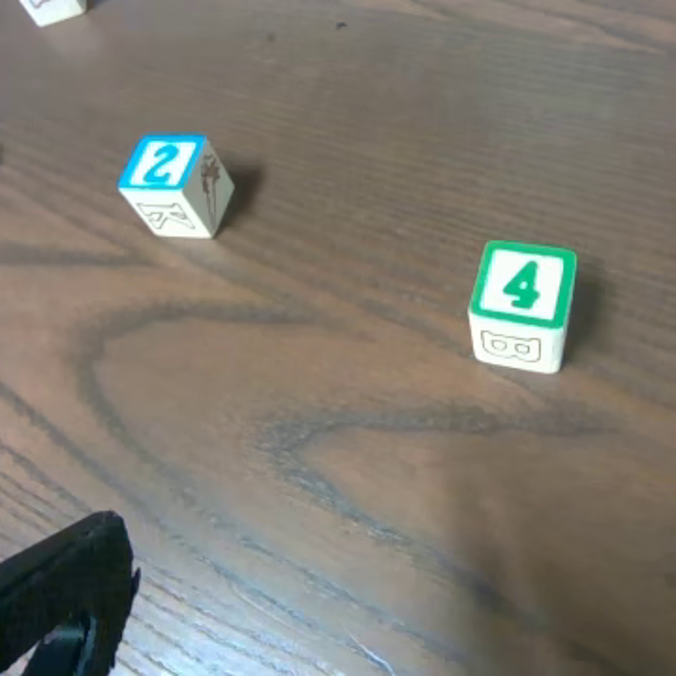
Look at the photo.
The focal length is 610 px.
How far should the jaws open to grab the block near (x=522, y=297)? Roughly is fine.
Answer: 3 centimeters
